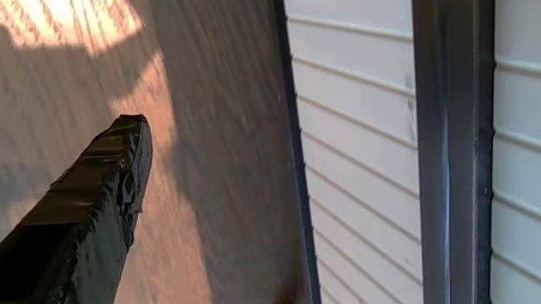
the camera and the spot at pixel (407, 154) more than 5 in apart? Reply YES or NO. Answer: YES
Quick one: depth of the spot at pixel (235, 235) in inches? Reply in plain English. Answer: That's 17.8 in.
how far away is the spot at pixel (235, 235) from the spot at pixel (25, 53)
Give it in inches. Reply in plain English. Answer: Somewhere around 8.0 in.
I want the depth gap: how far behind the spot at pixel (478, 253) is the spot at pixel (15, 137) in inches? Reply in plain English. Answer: About 7.8 in.
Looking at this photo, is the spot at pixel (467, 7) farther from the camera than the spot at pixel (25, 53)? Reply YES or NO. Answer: NO
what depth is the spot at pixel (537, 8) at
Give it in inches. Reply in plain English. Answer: Roughly 5.3 in from the viewpoint.
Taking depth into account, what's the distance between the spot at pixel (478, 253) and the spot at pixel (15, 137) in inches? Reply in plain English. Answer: Straight line: 12.1 in.
